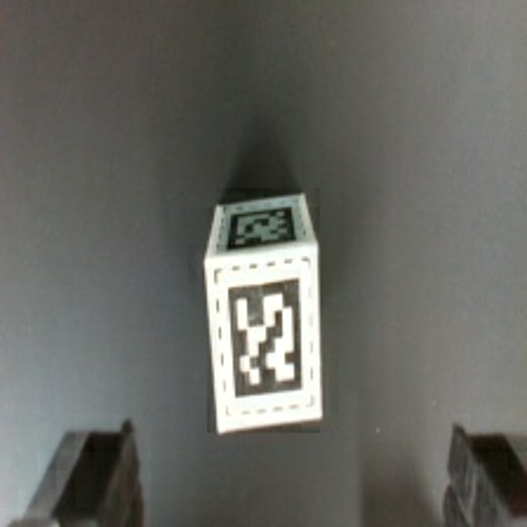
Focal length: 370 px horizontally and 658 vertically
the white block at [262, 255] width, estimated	3.0 cm
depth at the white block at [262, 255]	9.8 cm
